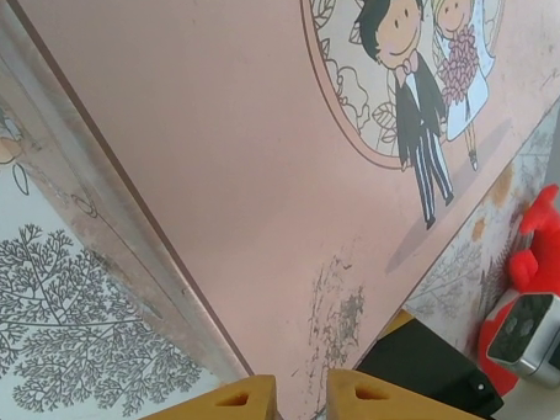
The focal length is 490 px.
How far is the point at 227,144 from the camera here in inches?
4.38

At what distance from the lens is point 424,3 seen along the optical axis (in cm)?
15.5

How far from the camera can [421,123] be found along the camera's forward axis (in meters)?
0.169

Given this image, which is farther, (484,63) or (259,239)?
(484,63)

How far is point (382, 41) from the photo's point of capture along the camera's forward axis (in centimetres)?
14.4

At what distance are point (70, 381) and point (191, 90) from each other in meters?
0.142

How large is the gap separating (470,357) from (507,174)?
18.8cm

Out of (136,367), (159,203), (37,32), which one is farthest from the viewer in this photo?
(136,367)

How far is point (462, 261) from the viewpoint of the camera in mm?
422

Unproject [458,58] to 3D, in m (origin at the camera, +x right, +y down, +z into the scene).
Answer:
(0.066, -0.056, 0.177)

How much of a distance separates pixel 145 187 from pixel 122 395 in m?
0.142

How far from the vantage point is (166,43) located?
9.6 cm

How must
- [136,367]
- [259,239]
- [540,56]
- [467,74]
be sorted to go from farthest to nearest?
[540,56] > [136,367] > [467,74] > [259,239]

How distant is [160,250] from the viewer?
0.345ft

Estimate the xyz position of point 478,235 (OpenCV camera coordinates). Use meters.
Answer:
(0.180, 0.023, 0.434)

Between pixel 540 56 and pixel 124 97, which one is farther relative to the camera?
pixel 540 56

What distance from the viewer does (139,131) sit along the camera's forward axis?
0.096 meters

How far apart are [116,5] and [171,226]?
0.044 metres

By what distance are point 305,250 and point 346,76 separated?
50mm

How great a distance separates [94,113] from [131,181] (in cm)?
1.5

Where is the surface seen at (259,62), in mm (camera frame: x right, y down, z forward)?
(-5, -34, 113)

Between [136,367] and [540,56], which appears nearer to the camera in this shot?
[136,367]

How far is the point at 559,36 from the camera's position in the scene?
0.243 meters
